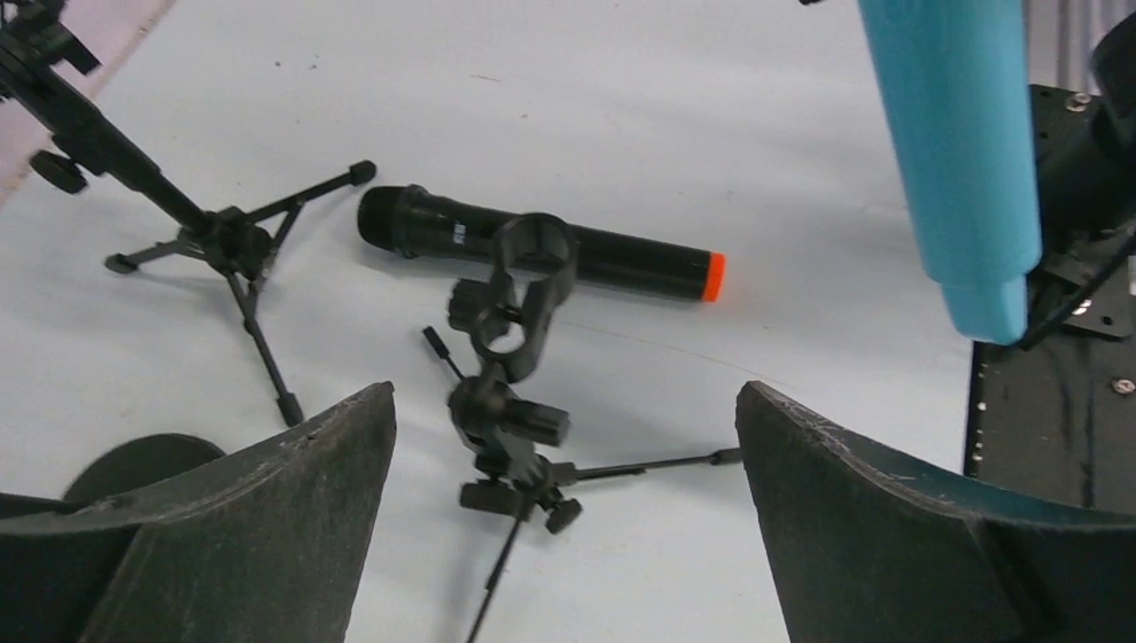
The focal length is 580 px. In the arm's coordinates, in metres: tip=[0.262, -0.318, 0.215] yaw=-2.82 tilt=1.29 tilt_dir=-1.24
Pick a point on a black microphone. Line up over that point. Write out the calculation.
Black microphone: pixel (419, 224)
Where the gripper would land: (570, 415)
Offset right in the picture ≈ -0.106 m
Offset up in the picture ≈ 0.167 m
Picture right, in the arm's axes = (cos(yaw), sin(yaw)) = (cos(-2.82), sin(-2.82)) = (-0.949, -0.316)
Picture up, in the arm's axes = (-sin(yaw), cos(yaw)) = (0.316, -0.949)
Move = offset right * picture right + offset up * picture up = -0.106 * (-0.949, -0.316) + 0.167 * (0.316, -0.949) = (0.153, -0.125) m
New position = tip + move = (0.262, -0.318) + (0.153, -0.125) = (0.415, -0.443) m
Distance to move = sqrt(0.153^2 + (-0.125)^2) = 0.198 m
Lined up before the move (within 0.02 m)? 0.198 >= 0.02, so no
